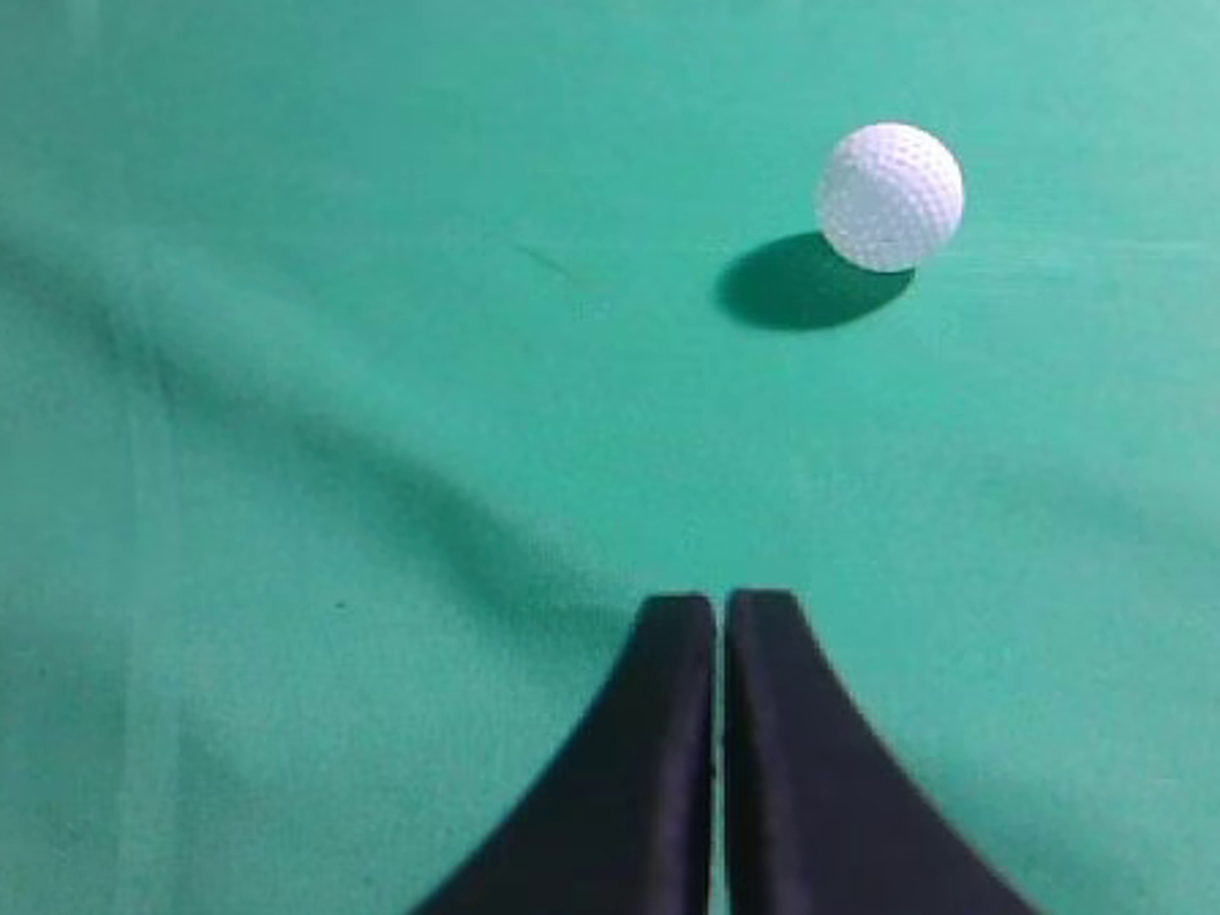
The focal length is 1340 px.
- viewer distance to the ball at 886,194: 31 cm
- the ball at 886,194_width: 3 cm
